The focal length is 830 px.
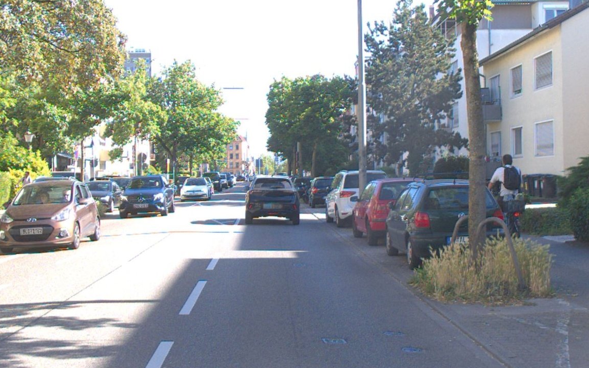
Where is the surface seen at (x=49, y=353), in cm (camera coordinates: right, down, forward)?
(-214, 141, 725)

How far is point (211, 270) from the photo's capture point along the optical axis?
13773 mm

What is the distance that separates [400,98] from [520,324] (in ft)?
128

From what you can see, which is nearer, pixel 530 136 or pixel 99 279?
pixel 99 279

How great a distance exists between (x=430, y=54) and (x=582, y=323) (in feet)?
127

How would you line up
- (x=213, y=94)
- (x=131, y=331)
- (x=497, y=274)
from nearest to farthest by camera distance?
(x=131, y=331) < (x=497, y=274) < (x=213, y=94)

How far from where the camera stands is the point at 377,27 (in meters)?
48.7

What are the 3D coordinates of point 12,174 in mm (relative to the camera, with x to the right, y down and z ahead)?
(-14333, -456, 41946)

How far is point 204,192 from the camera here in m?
52.7

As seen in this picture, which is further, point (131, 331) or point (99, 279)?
point (99, 279)

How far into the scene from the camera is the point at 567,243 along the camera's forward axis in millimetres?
17357

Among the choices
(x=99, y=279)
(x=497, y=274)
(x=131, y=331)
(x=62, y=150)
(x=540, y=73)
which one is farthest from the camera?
(x=62, y=150)

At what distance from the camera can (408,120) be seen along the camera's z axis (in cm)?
4765

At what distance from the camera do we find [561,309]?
9.54 meters

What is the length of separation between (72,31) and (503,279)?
22.9 metres

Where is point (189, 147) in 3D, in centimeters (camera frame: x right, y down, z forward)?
(-952, -317, 7490)

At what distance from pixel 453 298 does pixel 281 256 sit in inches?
244

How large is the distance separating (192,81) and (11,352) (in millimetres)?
67764

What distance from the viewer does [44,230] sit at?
17.9m

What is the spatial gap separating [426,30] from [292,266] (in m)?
34.2

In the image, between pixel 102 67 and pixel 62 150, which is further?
pixel 62 150

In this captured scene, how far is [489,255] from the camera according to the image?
10962 millimetres

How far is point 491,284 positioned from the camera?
10546 mm
